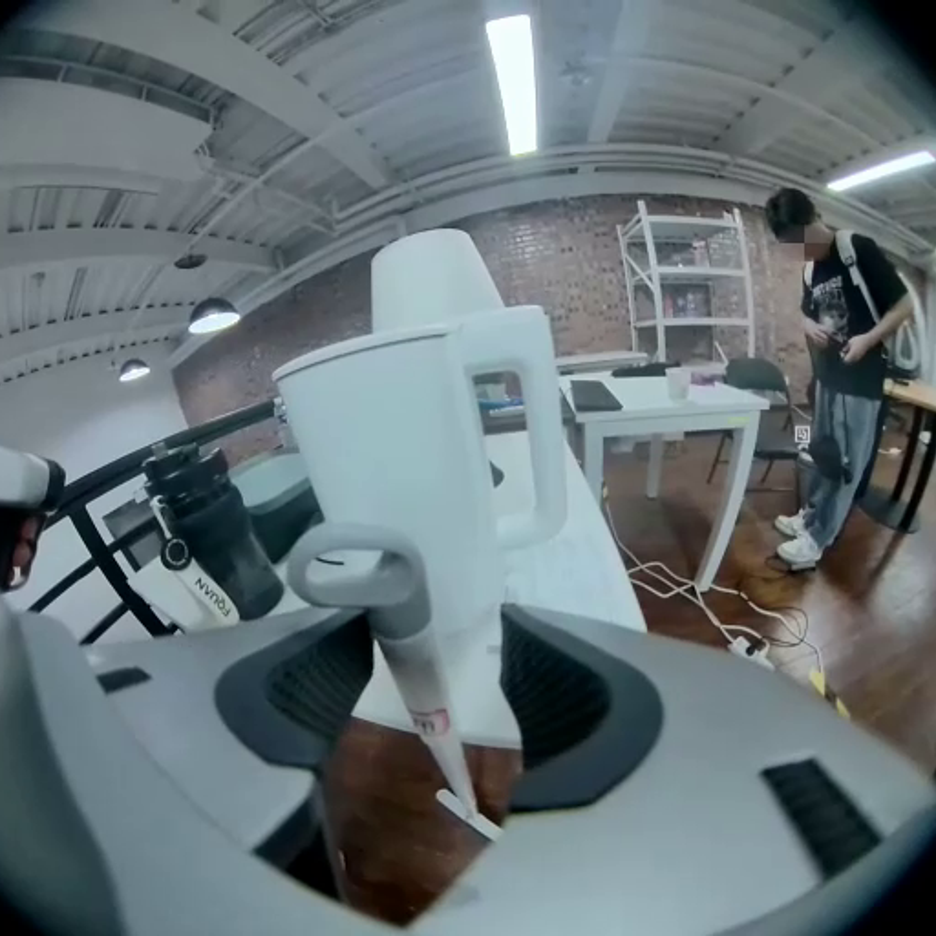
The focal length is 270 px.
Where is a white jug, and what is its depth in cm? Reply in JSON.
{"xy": [382, 414], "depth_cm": 13.7}
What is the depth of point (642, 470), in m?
1.747
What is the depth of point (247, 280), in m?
3.036
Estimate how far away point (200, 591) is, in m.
0.189
